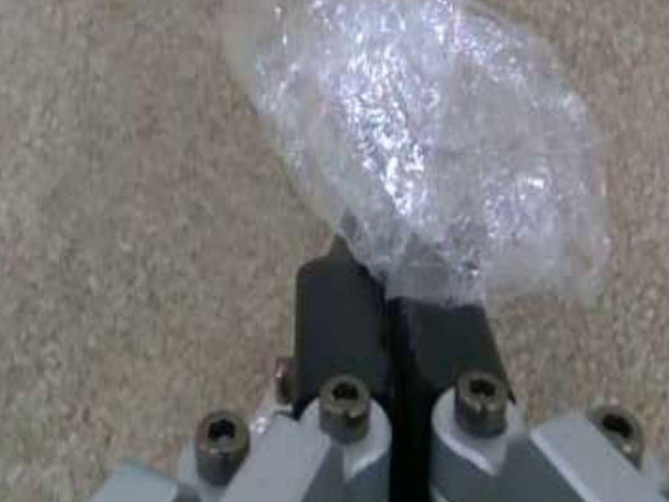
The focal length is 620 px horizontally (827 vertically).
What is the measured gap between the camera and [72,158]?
21.2cm

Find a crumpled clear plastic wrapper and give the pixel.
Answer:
(417, 109)

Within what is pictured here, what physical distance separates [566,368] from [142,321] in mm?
135

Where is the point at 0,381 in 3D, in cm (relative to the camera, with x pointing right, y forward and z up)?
(-11.1, 20.1, -3.2)

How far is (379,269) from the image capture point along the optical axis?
0.12m

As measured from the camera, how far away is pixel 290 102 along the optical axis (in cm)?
12.6

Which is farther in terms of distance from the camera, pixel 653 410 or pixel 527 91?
pixel 653 410

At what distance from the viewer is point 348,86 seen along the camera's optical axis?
122 millimetres

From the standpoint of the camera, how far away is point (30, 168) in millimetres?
213

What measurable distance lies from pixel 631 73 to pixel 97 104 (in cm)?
18.2

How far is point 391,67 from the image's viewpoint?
4.80 inches

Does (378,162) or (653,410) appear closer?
(378,162)

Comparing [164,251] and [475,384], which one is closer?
[475,384]

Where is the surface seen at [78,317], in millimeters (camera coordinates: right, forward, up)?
(-85, 203, -16)

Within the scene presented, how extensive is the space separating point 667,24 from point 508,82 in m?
0.11

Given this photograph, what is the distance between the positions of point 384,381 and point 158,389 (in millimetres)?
114

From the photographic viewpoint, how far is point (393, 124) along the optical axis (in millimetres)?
120

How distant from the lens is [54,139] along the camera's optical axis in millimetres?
214
